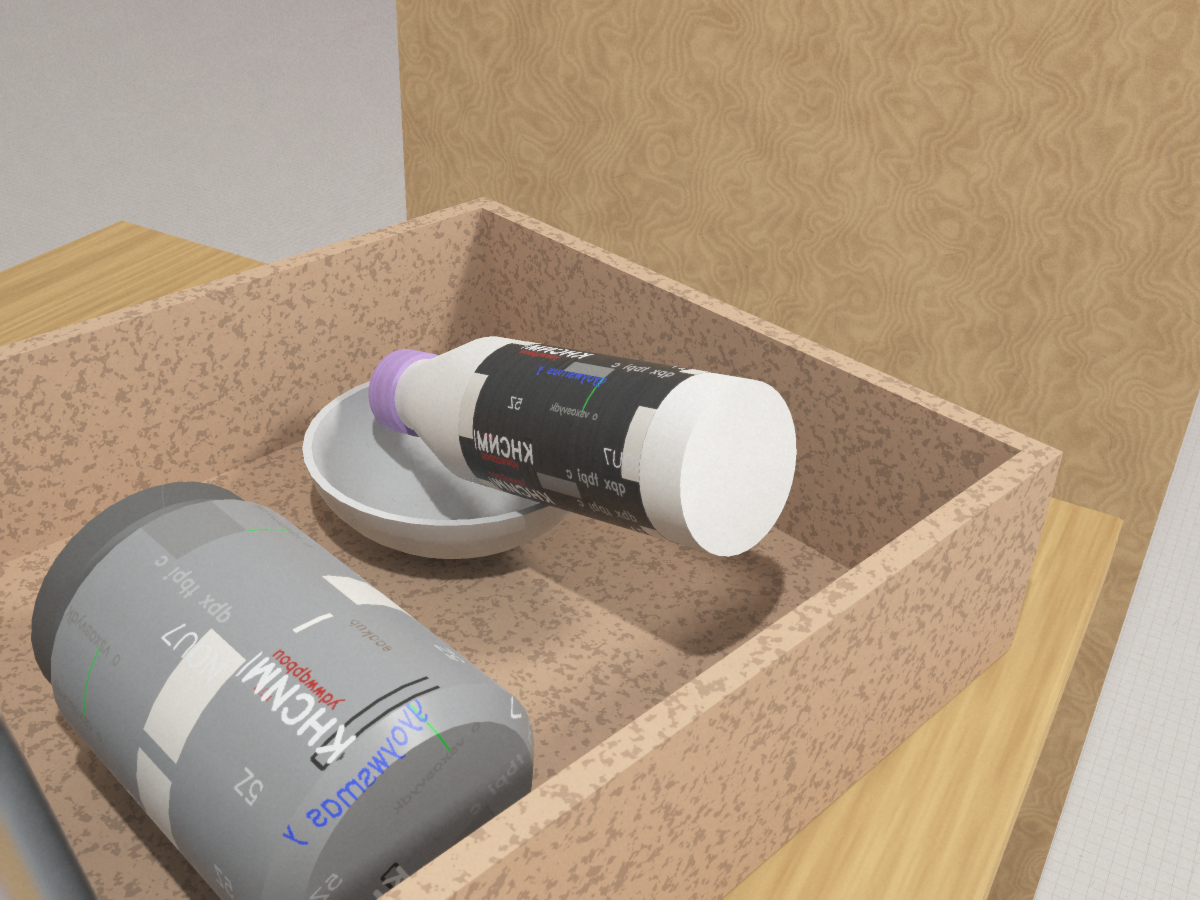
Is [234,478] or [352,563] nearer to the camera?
[352,563]

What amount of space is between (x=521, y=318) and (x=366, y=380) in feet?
0.222

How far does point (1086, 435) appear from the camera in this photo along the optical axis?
75.3 centimetres

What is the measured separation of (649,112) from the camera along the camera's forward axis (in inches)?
31.39

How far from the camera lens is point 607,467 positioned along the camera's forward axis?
356 mm

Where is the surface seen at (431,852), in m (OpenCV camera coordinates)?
(-0.038, 0.091, 0.291)

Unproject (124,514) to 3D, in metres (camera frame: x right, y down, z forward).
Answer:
(-0.123, 0.017, 0.332)

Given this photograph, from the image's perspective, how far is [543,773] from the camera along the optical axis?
0.359m

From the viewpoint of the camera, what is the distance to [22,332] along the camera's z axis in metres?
0.576

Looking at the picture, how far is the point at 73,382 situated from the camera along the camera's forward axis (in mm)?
421

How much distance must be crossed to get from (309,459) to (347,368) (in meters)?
0.079

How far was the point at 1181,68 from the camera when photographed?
0.640m

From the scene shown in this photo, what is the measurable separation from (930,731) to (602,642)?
0.103 meters

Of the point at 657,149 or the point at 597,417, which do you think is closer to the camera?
the point at 597,417

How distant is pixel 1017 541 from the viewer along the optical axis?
37.9 centimetres

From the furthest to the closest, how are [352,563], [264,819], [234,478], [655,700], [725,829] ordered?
1. [234,478]
2. [352,563]
3. [655,700]
4. [725,829]
5. [264,819]

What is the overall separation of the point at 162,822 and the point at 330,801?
57 mm
